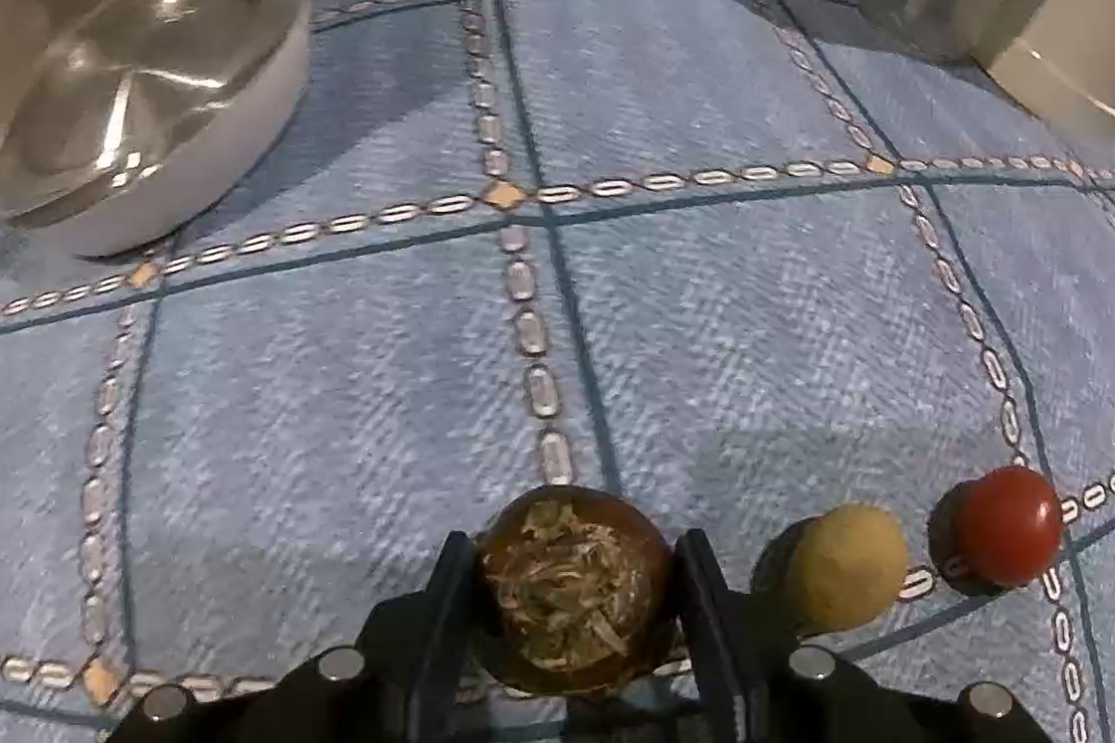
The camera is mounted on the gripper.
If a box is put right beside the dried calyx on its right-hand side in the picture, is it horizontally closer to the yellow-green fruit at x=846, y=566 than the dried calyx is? yes
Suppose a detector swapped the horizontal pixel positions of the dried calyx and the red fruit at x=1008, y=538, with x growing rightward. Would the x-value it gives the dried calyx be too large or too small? too large
